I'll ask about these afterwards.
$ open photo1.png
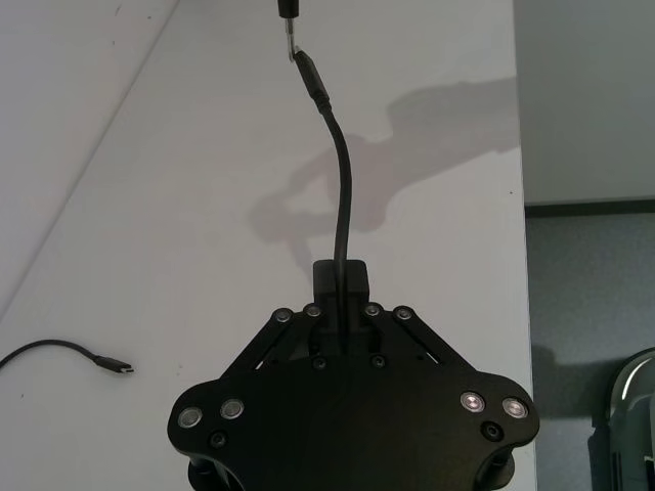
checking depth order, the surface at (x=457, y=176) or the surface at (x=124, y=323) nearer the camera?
The surface at (x=457, y=176)

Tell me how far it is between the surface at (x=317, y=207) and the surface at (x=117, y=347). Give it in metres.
0.21m

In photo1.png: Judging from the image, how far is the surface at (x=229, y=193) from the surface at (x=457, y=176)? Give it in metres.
0.21m

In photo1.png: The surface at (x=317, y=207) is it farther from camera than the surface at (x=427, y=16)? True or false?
False

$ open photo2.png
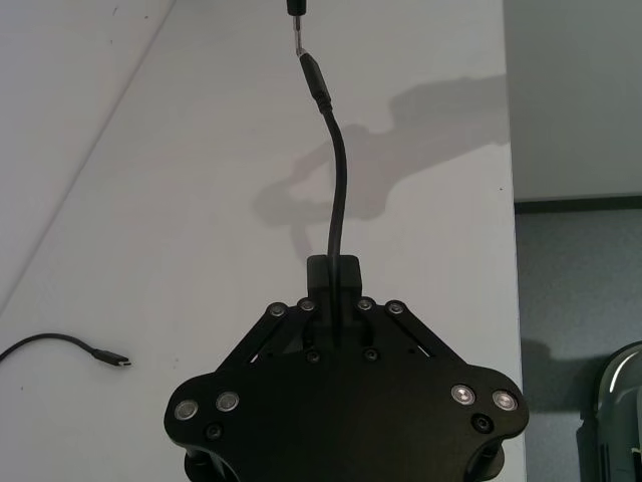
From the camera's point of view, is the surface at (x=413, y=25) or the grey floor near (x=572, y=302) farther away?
The grey floor near (x=572, y=302)

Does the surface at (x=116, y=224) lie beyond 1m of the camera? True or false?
False

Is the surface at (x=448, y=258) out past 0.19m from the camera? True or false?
True

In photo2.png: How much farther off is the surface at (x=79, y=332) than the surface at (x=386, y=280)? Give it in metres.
0.09m

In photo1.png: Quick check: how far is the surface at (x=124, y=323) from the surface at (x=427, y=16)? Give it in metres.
0.42m

